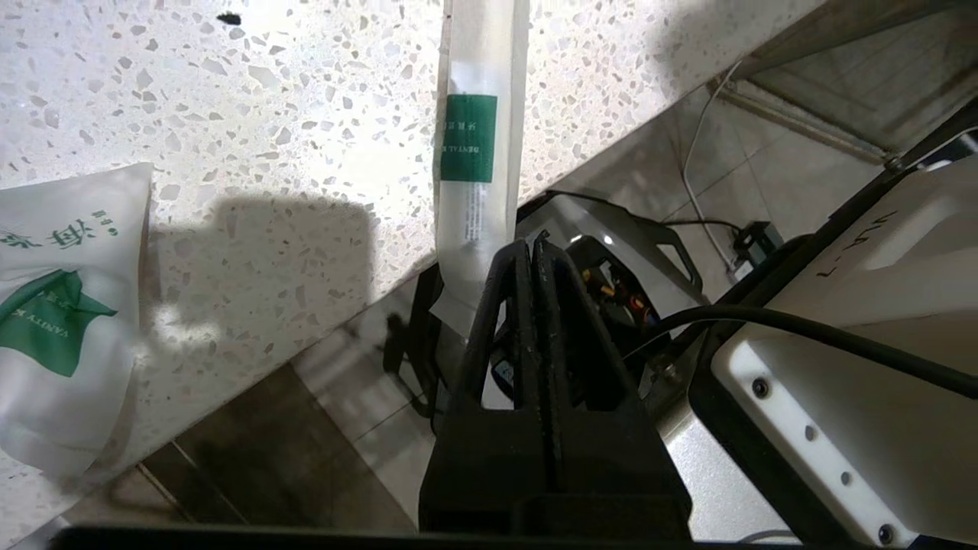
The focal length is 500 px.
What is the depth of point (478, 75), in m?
0.16
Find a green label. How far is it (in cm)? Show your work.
Position in the image: (470, 109)
Edges: (465, 181), (471, 94)
Size in pixels = √((471 - 465)² + (181 - 94)²) = 87 px
True size ≈ 2.8 cm
Distance from the camera = focal length · true size / size in pixels = 500 · 2.8 / 87 = 16.1 cm
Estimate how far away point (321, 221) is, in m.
0.17
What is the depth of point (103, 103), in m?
0.15
